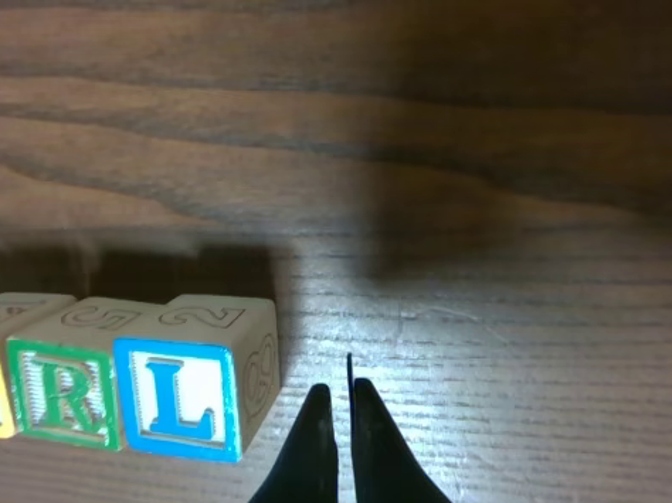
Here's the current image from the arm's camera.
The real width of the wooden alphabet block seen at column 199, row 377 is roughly 42 millimeters.
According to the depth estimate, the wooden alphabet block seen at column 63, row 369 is 111 millimeters from the camera.
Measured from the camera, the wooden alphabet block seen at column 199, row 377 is 103 millimeters away.
